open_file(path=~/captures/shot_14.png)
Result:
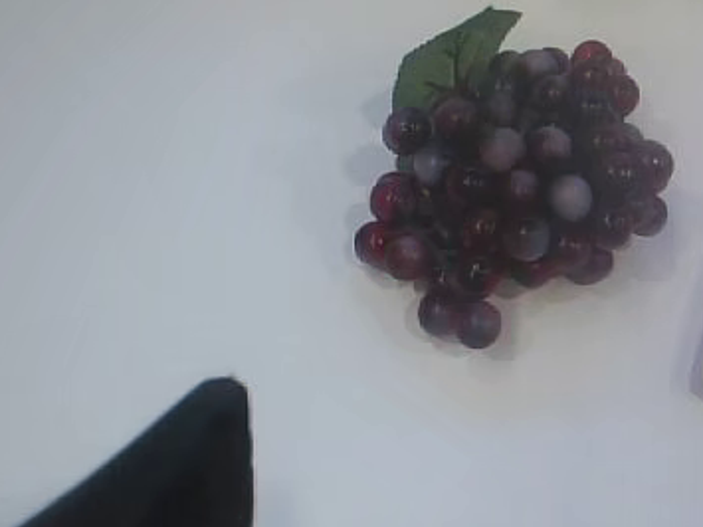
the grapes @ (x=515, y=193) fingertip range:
25.1 cm
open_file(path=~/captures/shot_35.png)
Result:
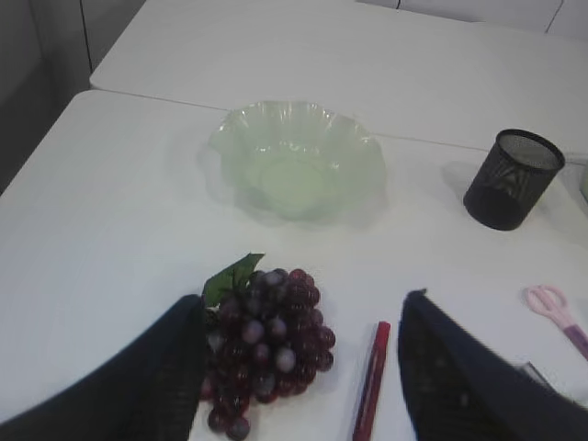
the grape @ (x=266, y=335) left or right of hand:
left
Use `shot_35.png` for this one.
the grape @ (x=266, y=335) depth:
36.3 cm
